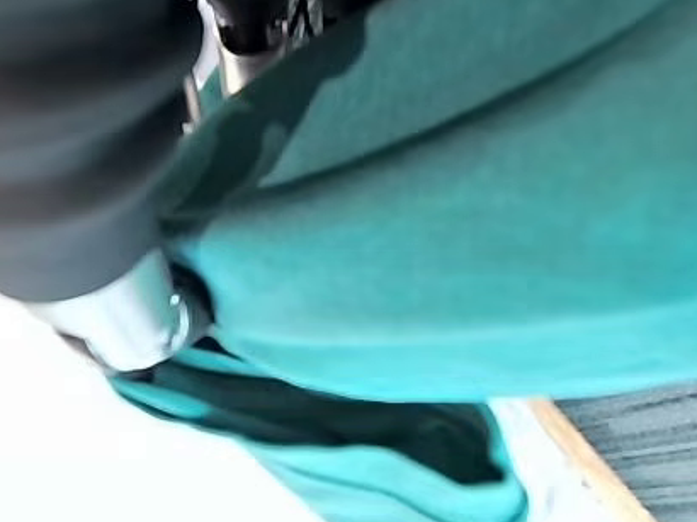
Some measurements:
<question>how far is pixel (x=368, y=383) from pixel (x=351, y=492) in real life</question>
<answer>3.5 inches</answer>
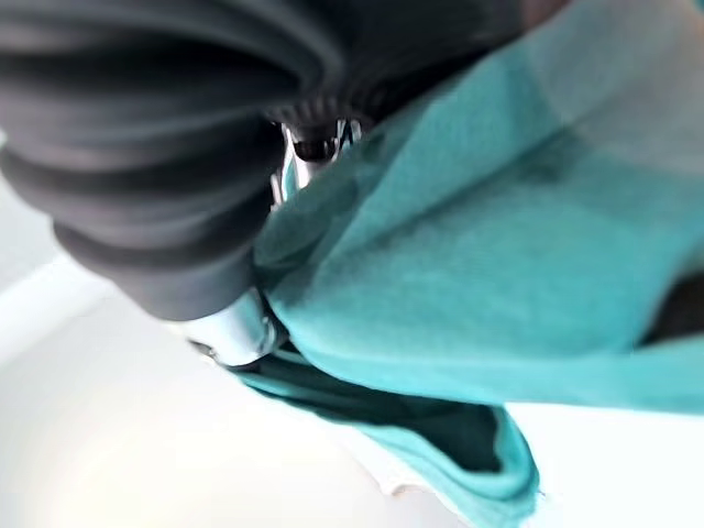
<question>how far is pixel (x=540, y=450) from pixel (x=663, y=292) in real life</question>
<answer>6.9 inches</answer>
